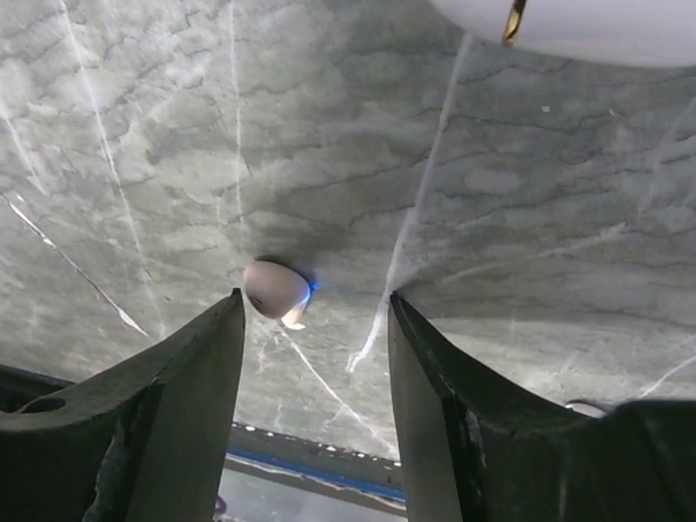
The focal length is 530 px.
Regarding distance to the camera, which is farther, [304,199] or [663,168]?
[304,199]

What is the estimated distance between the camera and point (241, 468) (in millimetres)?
395

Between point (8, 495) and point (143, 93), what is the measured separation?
0.274ft

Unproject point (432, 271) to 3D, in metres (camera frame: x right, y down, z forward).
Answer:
(0.021, 0.002, 0.131)

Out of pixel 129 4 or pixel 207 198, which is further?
pixel 207 198

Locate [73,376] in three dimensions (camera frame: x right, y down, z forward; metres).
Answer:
(-0.181, 0.076, 0.345)

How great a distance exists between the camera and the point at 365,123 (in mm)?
99

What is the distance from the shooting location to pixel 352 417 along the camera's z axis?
9.54 inches

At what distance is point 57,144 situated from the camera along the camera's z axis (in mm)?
133

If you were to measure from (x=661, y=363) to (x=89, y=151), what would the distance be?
15.5cm

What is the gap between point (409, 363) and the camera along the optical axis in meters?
0.103

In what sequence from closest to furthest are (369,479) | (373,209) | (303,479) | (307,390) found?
(373,209)
(307,390)
(369,479)
(303,479)

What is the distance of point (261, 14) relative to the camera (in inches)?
3.37

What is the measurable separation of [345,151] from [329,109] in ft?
0.034

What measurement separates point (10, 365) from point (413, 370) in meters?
0.391

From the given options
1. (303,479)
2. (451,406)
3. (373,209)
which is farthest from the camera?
(303,479)

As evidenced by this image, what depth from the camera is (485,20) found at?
2.16 inches

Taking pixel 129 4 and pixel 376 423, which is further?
pixel 376 423

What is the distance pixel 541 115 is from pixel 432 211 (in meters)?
0.033

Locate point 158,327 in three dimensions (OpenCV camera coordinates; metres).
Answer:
(-0.080, 0.028, 0.220)

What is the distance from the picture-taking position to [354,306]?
15.7cm

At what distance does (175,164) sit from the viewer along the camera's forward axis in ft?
0.412

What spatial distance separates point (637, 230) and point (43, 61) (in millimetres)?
126
